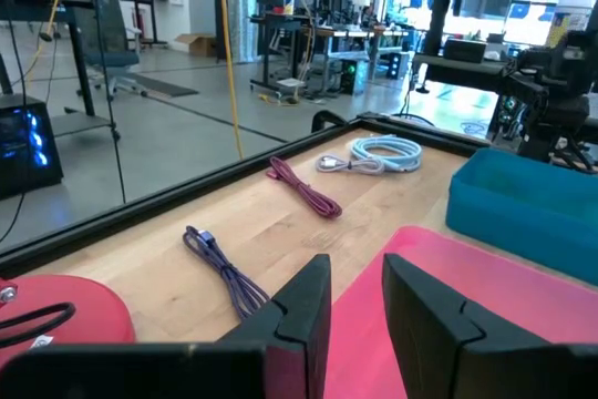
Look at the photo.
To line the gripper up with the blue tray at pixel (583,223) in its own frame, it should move 269 mm right and 95 mm down.
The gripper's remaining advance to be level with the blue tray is 255 mm.
